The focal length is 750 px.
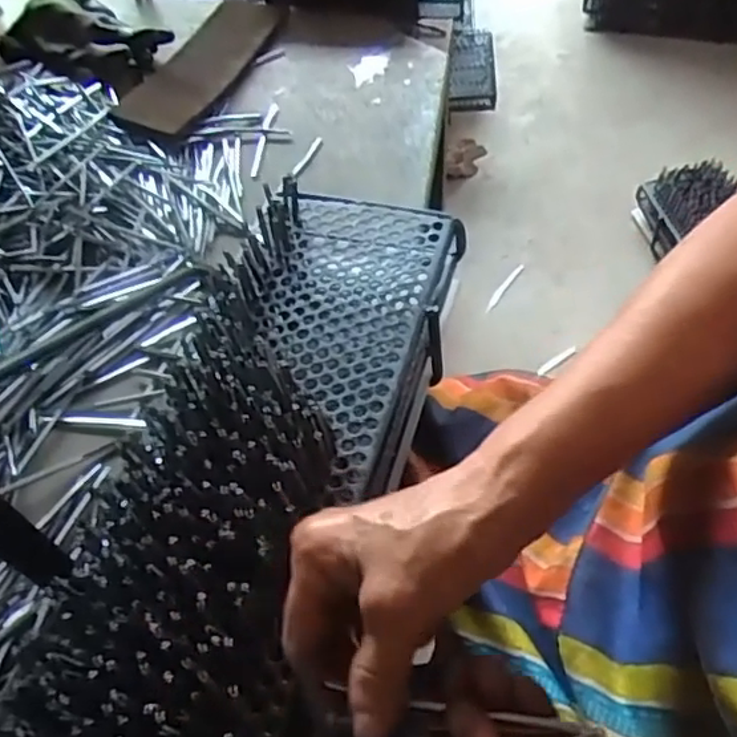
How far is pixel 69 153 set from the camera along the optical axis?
0.711m

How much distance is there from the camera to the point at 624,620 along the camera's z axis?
1.264 feet

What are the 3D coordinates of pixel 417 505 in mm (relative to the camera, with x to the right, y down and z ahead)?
(20, 56, 308)

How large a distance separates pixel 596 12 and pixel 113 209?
4.563 feet

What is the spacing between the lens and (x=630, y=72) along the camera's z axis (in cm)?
158.0

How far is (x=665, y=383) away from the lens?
0.320 metres

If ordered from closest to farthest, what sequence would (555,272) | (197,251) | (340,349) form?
(340,349), (197,251), (555,272)

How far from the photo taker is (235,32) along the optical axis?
2.721 feet

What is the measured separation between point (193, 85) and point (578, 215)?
80.4cm

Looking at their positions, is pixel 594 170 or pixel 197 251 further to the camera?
pixel 594 170

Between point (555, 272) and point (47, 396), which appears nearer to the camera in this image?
point (47, 396)

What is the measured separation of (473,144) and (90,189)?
0.990m

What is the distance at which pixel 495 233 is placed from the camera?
1.353 m

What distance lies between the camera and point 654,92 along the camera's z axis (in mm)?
1522

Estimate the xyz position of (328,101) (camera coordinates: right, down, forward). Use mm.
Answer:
(-41, -276, 773)

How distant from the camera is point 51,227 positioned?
0.660 meters

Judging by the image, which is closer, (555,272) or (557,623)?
(557,623)

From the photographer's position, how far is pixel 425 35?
2.710 feet

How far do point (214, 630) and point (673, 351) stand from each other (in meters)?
0.238

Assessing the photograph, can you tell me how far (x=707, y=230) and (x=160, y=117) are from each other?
56.9 centimetres

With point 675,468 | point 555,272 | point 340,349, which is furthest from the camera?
point 555,272

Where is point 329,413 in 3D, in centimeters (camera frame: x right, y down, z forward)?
(-2.3, 2.7, 44.7)

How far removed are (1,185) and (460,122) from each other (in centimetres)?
104.5
